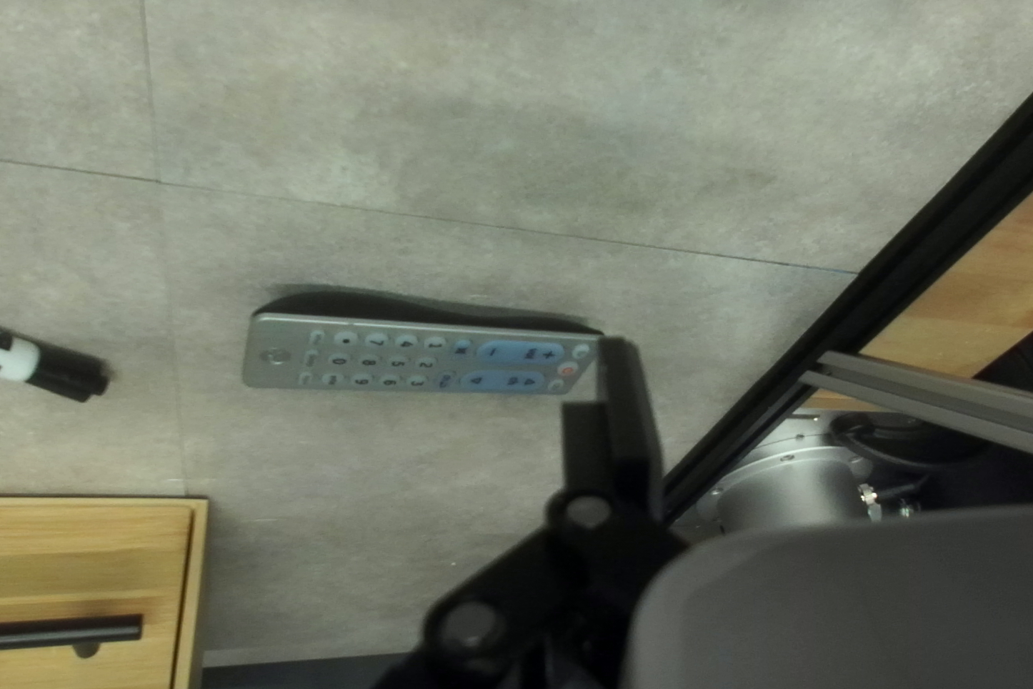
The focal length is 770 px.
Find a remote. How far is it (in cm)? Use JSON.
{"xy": [335, 340], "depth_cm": 30.3}
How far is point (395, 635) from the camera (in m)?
0.742
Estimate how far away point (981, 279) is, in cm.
39.2
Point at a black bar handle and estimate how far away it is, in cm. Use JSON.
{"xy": [78, 632], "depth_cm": 35.9}
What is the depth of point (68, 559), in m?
0.399
